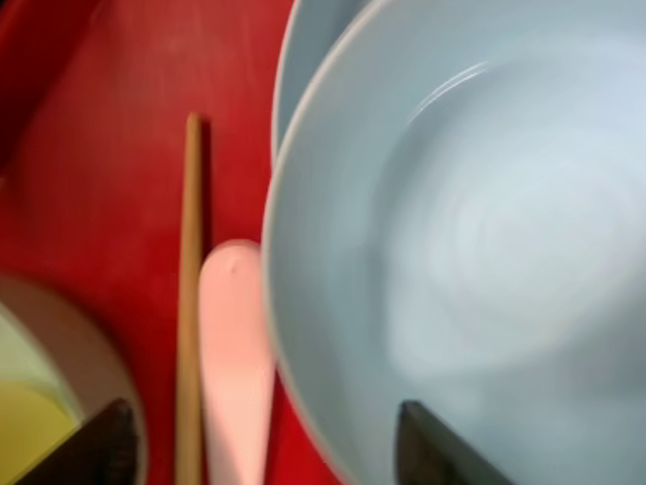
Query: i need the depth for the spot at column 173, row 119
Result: About 0.146 m
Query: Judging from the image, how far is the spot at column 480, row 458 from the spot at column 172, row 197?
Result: About 0.105 m
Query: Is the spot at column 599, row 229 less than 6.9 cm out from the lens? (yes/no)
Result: No
